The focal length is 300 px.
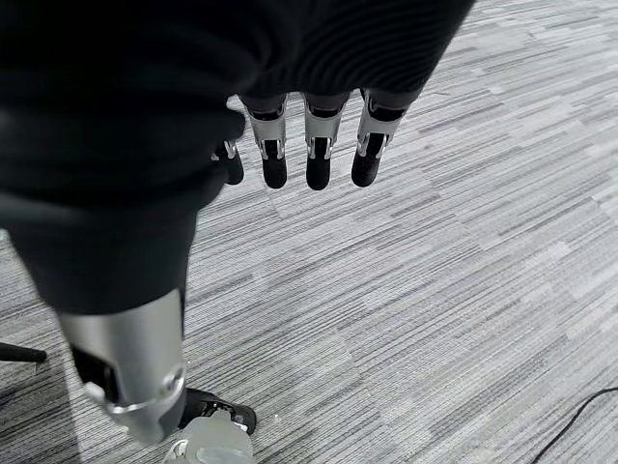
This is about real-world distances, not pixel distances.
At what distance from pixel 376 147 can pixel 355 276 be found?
1.936 ft

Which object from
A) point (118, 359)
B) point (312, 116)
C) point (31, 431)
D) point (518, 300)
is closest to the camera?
point (118, 359)

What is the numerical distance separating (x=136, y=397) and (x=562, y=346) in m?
0.911

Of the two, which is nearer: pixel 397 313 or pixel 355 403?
pixel 355 403

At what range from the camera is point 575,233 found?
2.696ft

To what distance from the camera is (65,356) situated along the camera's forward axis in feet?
2.001

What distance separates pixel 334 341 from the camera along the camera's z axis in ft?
2.152

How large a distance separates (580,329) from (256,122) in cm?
92.5

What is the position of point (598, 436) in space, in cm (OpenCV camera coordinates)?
(62.8, 39.2, 61.3)

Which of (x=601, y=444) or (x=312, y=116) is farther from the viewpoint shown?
(x=601, y=444)

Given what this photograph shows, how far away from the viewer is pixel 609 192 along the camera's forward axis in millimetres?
891

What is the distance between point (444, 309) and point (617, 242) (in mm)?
565

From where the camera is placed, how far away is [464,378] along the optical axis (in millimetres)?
644

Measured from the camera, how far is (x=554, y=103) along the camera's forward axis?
3.413ft

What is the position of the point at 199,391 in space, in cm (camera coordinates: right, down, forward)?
(-17.9, 27.4, 57.8)

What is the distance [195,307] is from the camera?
0.666 meters

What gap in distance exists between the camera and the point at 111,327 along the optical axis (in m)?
0.061
